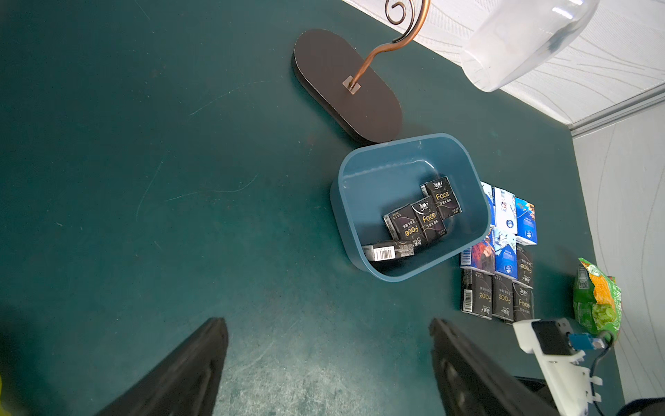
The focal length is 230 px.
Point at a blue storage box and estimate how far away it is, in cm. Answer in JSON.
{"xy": [384, 172], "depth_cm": 38.5}
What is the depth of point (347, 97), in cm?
37.3
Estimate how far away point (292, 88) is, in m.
0.362
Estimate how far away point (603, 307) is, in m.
0.411
